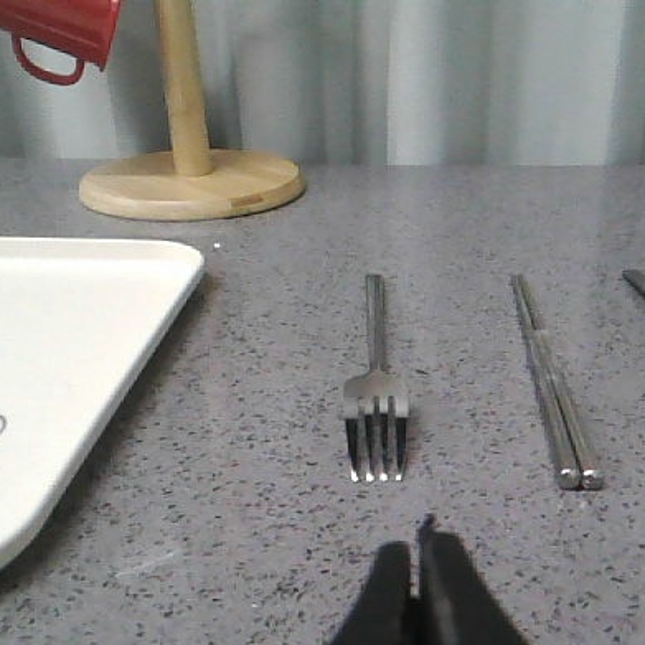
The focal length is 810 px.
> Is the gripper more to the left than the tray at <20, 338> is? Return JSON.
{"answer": false}
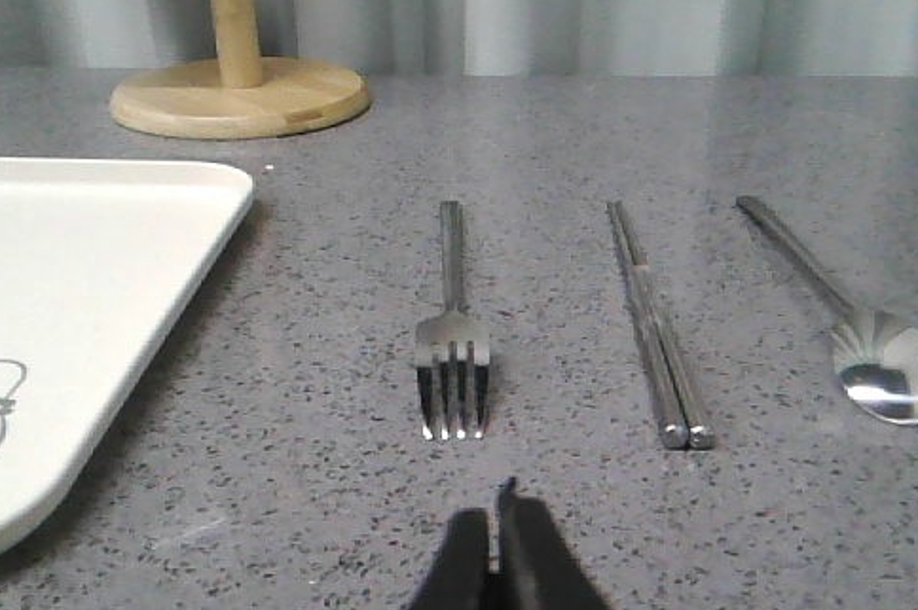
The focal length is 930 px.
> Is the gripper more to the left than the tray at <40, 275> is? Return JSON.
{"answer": false}
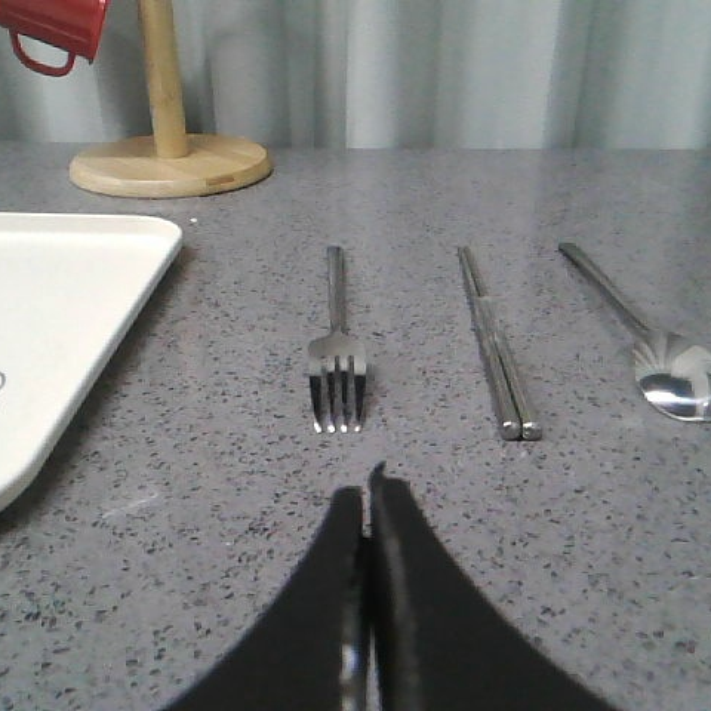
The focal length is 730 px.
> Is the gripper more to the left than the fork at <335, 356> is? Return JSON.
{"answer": false}
